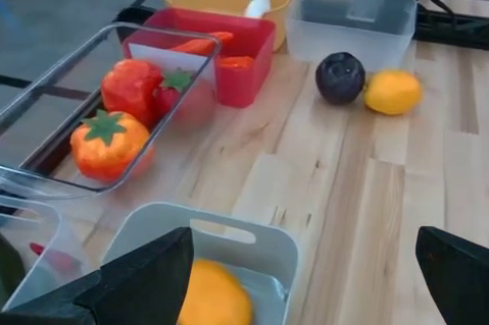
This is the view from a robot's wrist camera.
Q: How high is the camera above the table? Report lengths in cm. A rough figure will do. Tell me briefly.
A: It's 30 cm up.
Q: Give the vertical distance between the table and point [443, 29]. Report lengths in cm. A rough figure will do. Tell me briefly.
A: It's 2 cm up.
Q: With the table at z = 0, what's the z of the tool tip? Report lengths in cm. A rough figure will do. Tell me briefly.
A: The drop is 20 cm.
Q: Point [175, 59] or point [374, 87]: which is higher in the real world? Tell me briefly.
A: It's point [175, 59].
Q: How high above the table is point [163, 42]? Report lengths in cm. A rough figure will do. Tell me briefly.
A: It's 8 cm up.
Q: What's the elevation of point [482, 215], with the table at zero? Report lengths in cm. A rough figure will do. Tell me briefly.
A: Its height is 0 cm.
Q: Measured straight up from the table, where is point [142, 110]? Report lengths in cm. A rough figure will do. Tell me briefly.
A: It's 4 cm up.
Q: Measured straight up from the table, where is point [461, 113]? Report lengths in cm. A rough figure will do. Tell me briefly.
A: It's 0 cm up.
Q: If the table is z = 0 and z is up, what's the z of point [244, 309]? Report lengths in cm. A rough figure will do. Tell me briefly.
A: It's 4 cm up.
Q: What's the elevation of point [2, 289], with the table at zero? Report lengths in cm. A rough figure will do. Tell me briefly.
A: It's 4 cm up.
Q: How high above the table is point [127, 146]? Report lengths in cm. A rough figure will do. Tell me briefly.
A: It's 5 cm up.
